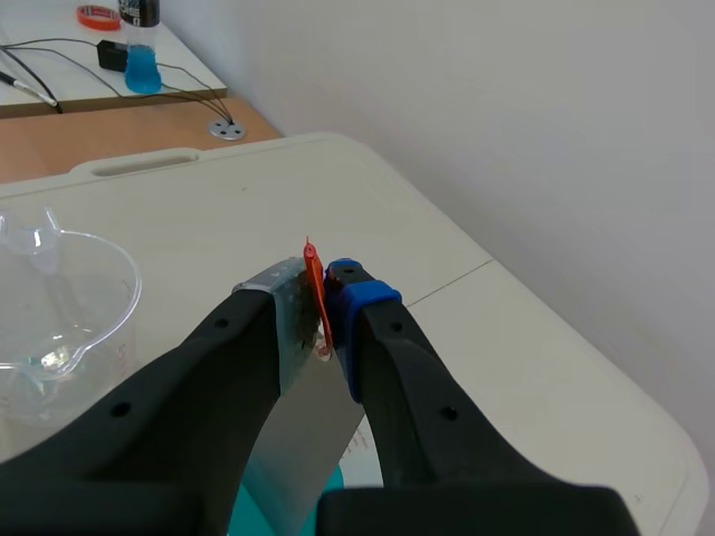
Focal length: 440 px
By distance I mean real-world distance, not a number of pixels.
Now find how far pixel (89, 352) is from pixel (193, 77). Reply in plain English.
Approximately 93.9 centimeters.
Now find how far pixel (684, 493) is from pixel (468, 264). Reply in plain English.
Approximately 26.4 centimeters.
Now find how far pixel (213, 243) is from pixel (360, 219). Reply in plain English.
Approximately 15.5 centimeters.
does pixel (193, 77) exceed 60 centimeters in distance from the camera
Yes
How far into the scene is pixel (360, 219), counting from the camera? Reply in plain English.
Depth: 46.9 centimeters.
What depth would a depth sensor at the camera report for pixel (684, 493)? Reply in plain English.
Roughly 34.4 centimeters.
What's the distance to pixel (468, 264) from the camera position? Reply in plain English.
Approximately 46.7 centimeters.
